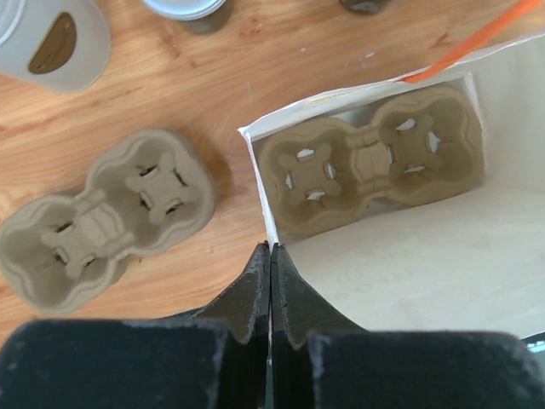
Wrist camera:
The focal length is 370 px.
Input: What's the distance from my viewpoint to the spot at pixel column 26, row 36?
[1] 5 cm
[2] 16 cm
[3] 28 cm
[4] 9 cm
Output: 3
Input: What's the distance from my viewpoint to the spot at pixel column 527, row 118?
[1] 99 cm
[2] 27 cm
[3] 52 cm
Output: 2
Input: What's the distance from my viewpoint to the spot at pixel column 226, row 365?
[1] 1 cm
[2] 3 cm
[3] 2 cm
Output: 2
Input: What's the distance from my viewpoint to the spot at pixel column 323, row 311?
[1] 3 cm
[2] 13 cm
[3] 5 cm
[4] 8 cm
Output: 4
Input: What's the distance from my viewpoint to the spot at pixel column 134, row 313?
[1] 69 cm
[2] 26 cm
[3] 43 cm
Output: 3
Input: What's the distance from my viewpoint to the spot at pixel column 193, row 164?
[1] 16 cm
[2] 33 cm
Output: 2
